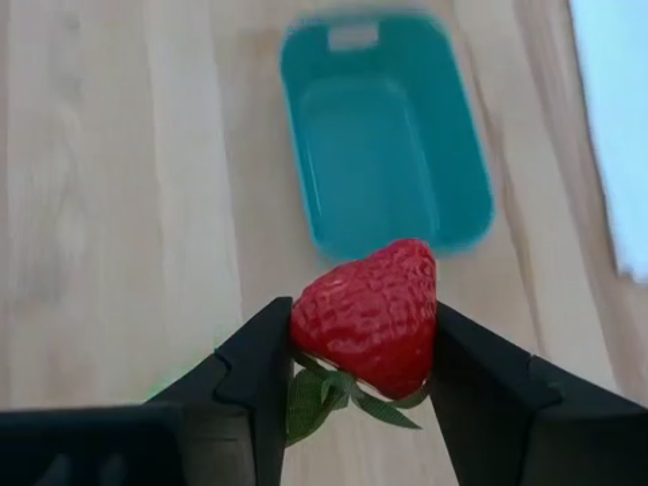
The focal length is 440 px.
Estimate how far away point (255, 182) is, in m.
0.298
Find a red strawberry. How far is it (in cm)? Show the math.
Position in the image: (365, 309)
Edge pixels: (324, 275), (433, 335)
Size in pixels = √((433 - 324)² + (335 - 275)²) = 124 px
True size ≈ 2.6 cm
Depth = focal length · true size / size in pixels = 440 · 2.6 / 124 = 9.2 cm
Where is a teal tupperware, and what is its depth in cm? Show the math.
Position in the image: (392, 169)
Edge pixels: (295, 149), (472, 118)
Size in pixels = √((472 - 295)² + (149 - 118)²) = 180 px
True size ≈ 11.4 cm
Depth = focal length · true size / size in pixels = 440 · 11.4 / 180 = 27.9 cm
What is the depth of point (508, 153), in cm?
31.7
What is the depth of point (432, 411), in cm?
27.2
